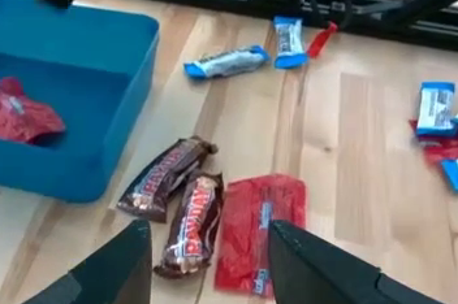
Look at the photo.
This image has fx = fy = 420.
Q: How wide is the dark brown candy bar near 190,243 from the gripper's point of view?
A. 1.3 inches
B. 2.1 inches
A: A
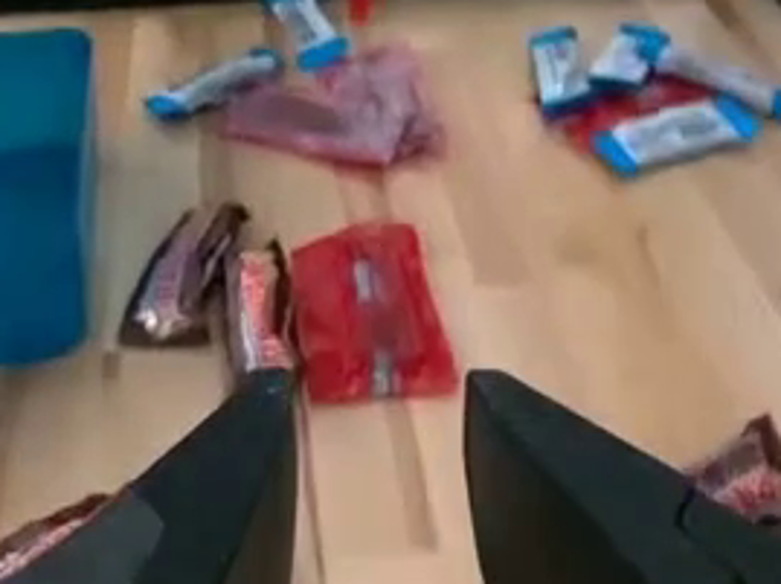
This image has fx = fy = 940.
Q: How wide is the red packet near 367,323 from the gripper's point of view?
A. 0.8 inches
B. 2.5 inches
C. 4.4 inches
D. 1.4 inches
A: B
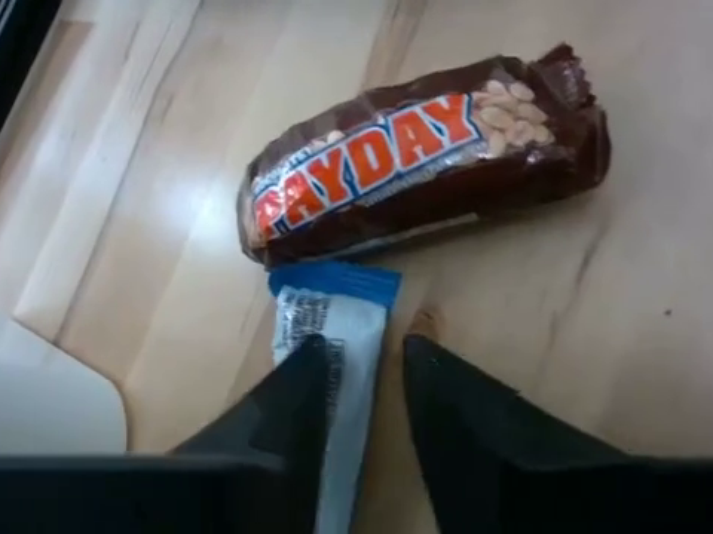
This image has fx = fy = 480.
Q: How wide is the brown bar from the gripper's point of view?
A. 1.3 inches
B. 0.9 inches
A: A
